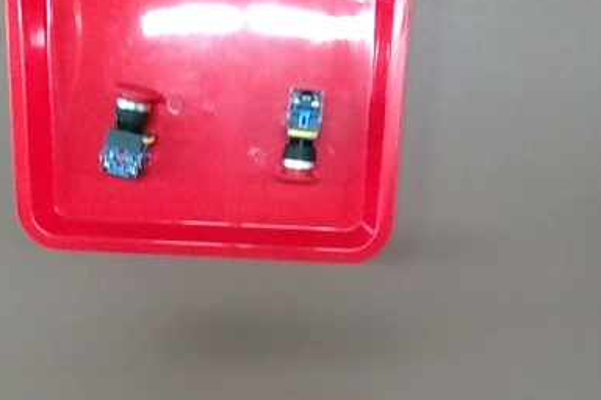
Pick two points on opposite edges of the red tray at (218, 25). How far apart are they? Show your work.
Real size: about 33.2 cm
Edge pixels: (11, 88), (400, 104)
Size in pixels = sqrt((400 - 11)^2 + (104 - 88)^2) = 389 px
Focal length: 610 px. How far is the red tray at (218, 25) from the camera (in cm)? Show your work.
Distance from the camera = focal length * real size / size in pixels = 610 * 33.2 / 389 = 52.1 cm
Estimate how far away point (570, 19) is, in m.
0.516
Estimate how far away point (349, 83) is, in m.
0.531
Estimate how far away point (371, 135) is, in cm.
53.6
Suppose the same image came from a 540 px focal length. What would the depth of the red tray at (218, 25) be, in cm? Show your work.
Distance from the camera = focal length * real size / size in pixels = 540 * 33.2 / 389 = 46.1 cm
